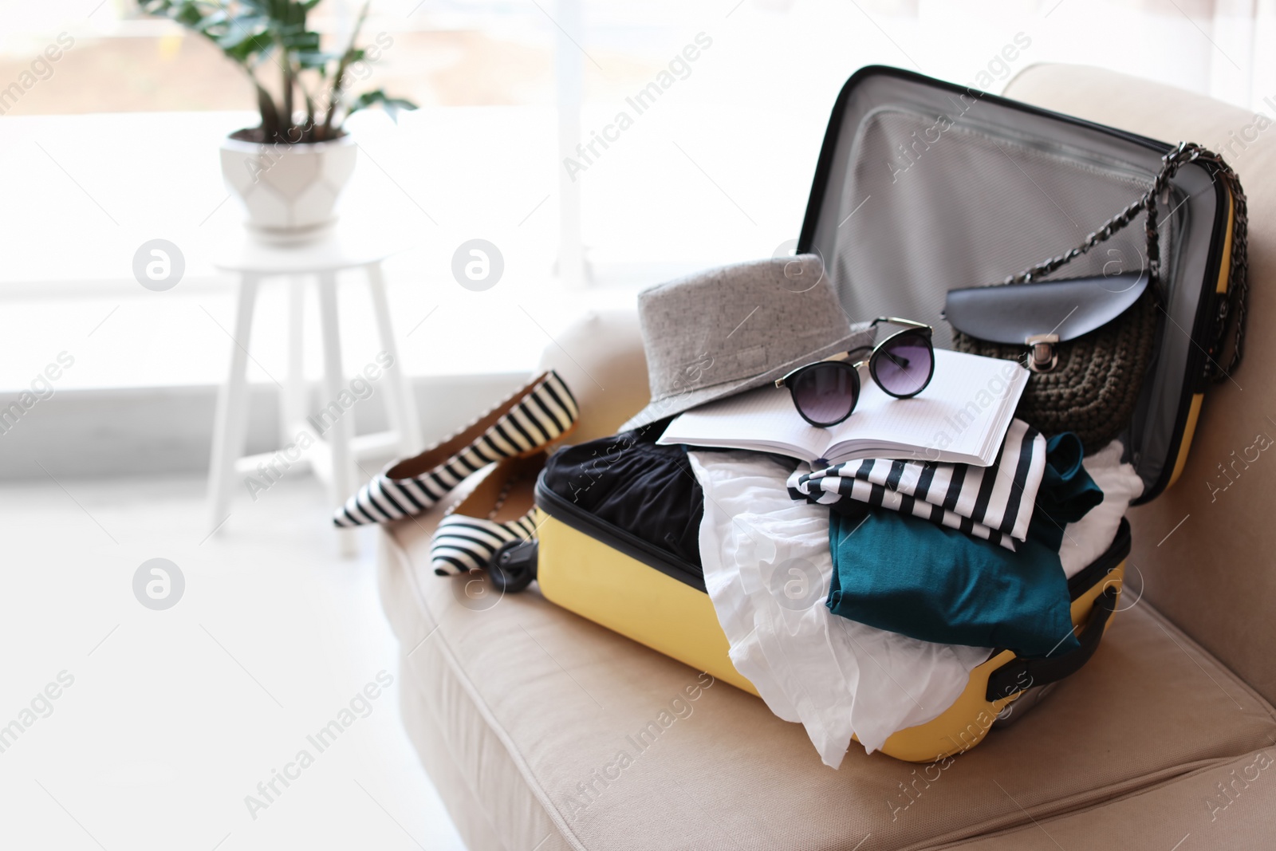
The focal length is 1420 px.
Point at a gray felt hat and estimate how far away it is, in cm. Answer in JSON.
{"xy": [739, 331], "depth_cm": 137.9}
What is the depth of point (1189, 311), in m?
1.266
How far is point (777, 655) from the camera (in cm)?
113.9
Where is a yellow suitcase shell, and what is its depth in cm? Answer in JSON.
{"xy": [705, 640], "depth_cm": 123.7}
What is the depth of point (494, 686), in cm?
129.9
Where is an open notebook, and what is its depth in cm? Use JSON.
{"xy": [876, 420], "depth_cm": 126.7}
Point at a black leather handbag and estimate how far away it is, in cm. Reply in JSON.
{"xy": [1092, 321], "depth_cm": 130.4}
